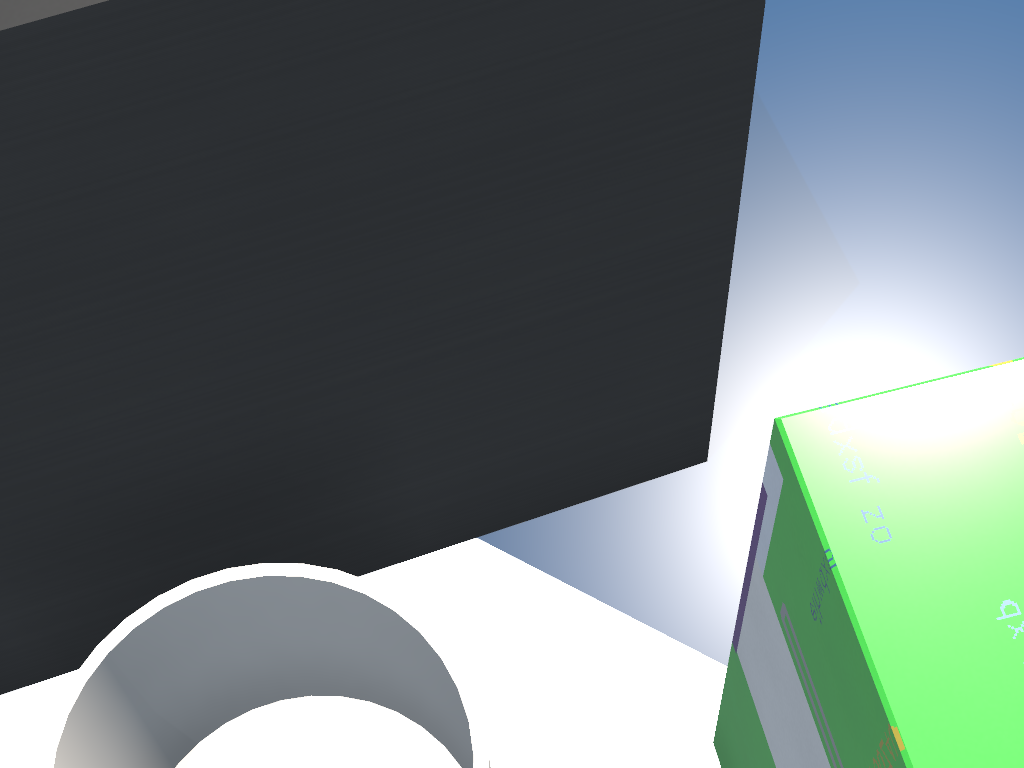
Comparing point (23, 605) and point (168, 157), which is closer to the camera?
point (168, 157)

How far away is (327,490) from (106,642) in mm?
67

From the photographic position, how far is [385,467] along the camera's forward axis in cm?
41.1

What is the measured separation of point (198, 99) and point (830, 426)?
0.114 meters

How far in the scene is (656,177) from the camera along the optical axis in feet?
1.146

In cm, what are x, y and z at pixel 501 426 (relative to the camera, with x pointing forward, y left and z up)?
(41.4, 0.2, -1.0)

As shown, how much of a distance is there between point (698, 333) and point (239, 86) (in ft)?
0.501

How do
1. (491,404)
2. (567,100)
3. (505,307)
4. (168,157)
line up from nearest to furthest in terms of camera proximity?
(168,157), (567,100), (505,307), (491,404)

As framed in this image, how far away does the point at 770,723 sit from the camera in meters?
0.352

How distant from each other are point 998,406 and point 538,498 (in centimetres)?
18.2

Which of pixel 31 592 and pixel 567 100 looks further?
pixel 31 592

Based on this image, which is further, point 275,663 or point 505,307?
point 275,663

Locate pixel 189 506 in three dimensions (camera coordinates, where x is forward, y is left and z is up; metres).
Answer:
(0.396, 0.072, -0.027)

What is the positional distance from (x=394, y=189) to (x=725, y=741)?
162mm

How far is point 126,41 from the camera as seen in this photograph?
27.1 cm

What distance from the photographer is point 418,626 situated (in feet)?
1.200

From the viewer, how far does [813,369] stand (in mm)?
481

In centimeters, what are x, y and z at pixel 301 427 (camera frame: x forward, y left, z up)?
(38.3, 4.5, -0.9)

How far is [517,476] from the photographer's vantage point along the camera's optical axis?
17.24 inches

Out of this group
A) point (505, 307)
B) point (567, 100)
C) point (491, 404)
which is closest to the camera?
point (567, 100)

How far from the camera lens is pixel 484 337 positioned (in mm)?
378

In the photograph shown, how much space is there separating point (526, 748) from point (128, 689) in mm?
101

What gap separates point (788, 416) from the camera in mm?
288
